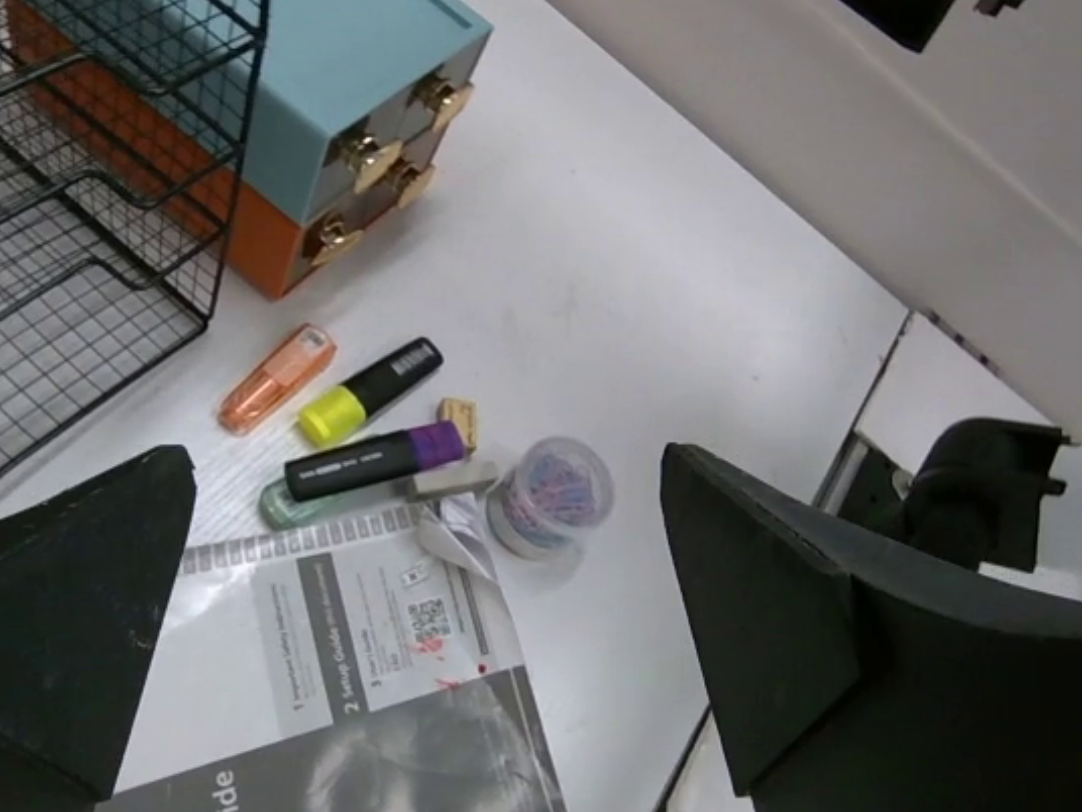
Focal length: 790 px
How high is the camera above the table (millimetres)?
425
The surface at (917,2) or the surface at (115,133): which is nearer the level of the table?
surface at (115,133)
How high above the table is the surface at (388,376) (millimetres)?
16
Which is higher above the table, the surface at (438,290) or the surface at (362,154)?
surface at (362,154)
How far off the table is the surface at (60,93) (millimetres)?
36
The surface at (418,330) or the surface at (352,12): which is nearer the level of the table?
surface at (418,330)
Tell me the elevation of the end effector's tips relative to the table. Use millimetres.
294
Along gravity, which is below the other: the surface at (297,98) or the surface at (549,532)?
surface at (549,532)
